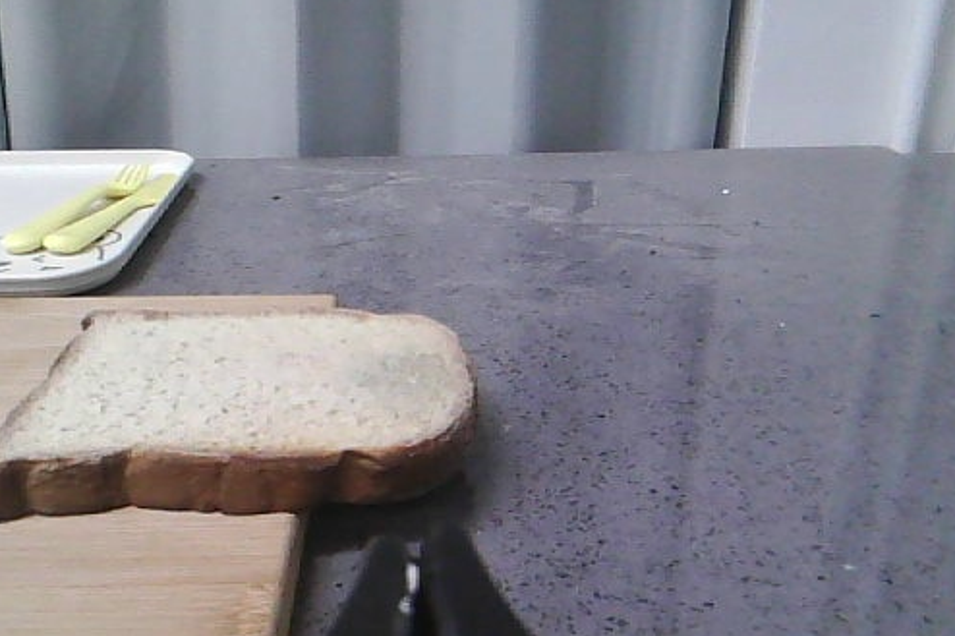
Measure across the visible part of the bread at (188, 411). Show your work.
Physical size ~ 13.8 cm
Edge pixels: (6, 417), (474, 403)
Size in the image = sqrt((474 - 6)**2 + (417 - 403)**2) = 468 px
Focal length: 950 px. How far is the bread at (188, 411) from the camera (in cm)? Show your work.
Depth = focal length * physical size / size in the image = 950 * 13.8 / 468 = 28.0 cm
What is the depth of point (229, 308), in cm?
40.2
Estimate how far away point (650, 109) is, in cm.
73.7
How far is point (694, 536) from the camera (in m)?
0.278
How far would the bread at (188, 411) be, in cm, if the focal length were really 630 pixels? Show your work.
Depth = focal length * physical size / size in the image = 630 * 13.8 / 468 = 18.6 cm
